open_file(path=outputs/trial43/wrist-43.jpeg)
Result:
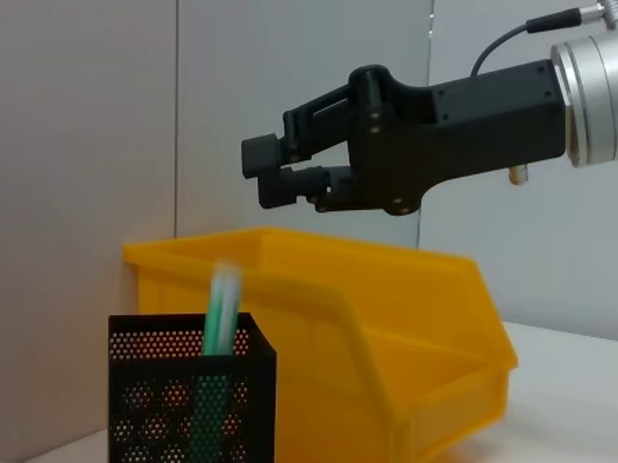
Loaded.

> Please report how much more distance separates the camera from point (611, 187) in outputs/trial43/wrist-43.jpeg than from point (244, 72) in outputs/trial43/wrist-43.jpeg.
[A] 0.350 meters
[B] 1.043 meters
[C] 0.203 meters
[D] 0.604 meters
C
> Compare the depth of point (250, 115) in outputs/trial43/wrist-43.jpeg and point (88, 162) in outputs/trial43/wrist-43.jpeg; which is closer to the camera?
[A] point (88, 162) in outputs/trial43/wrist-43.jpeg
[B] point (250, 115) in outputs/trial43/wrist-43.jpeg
A
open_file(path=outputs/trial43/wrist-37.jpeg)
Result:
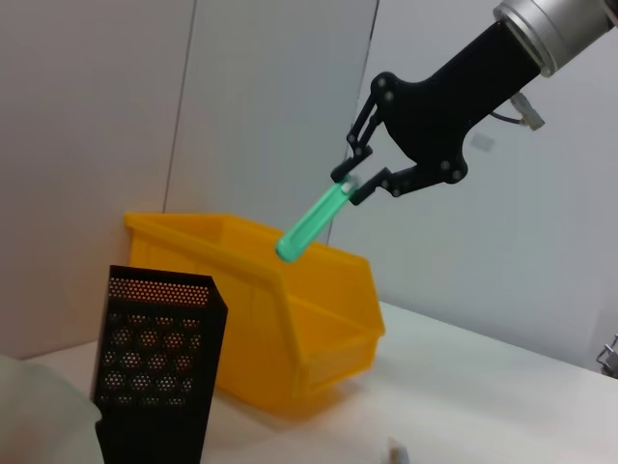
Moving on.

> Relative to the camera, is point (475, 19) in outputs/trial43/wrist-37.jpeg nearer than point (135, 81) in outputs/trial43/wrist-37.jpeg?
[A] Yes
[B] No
B
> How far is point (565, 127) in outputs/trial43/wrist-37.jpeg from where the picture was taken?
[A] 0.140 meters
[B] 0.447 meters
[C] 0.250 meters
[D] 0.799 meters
D
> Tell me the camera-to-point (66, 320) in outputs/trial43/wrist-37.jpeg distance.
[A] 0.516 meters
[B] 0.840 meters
A
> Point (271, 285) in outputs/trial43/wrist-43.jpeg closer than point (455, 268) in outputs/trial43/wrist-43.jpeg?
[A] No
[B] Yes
B
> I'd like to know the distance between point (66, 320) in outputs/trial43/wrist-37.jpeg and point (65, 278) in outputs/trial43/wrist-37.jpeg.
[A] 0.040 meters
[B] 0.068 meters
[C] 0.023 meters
A
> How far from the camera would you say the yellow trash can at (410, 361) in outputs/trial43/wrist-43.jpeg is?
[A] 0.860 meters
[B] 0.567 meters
B
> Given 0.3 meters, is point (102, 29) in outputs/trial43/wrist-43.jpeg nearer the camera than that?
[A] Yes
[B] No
B
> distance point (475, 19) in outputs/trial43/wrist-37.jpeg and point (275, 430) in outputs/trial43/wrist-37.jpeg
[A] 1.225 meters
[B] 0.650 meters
B
